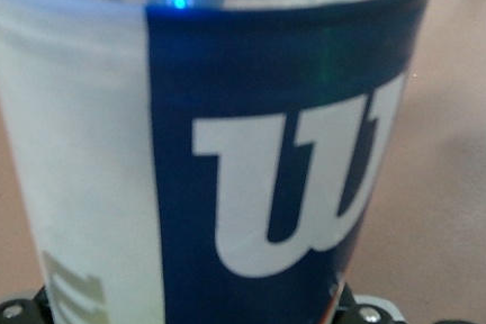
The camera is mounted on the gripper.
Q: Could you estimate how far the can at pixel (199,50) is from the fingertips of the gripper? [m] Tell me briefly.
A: The can at pixel (199,50) is located 0.125m from the end effector's fingertips.
